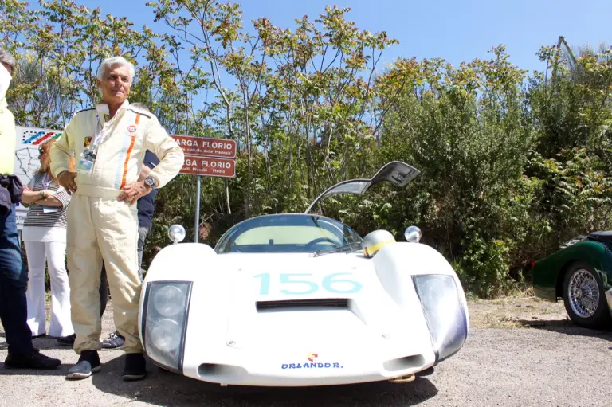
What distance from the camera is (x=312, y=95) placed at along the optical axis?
1044 centimetres

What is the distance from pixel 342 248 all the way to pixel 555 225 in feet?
25.4

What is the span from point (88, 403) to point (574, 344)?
3.82 meters

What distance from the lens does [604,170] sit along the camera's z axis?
36.1 ft

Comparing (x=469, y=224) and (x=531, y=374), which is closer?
(x=531, y=374)

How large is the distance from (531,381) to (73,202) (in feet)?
10.6

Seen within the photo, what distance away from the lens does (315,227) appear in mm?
4508

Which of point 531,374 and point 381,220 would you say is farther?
point 381,220

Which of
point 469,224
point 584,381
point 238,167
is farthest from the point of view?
point 238,167

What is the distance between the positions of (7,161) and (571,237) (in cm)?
973

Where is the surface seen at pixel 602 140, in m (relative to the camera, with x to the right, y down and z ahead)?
(6.54, -1.39, 11.51)

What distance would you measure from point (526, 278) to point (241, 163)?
6372 millimetres

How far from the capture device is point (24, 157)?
7.80m

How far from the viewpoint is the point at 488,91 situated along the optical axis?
12359 millimetres

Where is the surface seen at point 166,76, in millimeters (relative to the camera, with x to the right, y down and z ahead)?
(-2941, -2681, 10953)

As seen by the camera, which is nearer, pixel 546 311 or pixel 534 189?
pixel 546 311

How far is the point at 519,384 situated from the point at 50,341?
13.1 feet

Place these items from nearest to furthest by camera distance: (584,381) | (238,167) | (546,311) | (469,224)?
(584,381) < (546,311) < (469,224) < (238,167)

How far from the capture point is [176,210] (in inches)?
455

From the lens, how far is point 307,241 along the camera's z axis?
14.2 ft

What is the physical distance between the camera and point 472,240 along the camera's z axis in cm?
955

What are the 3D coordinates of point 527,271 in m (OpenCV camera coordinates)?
(4.41, 1.37, 10.40)

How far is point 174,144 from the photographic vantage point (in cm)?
385
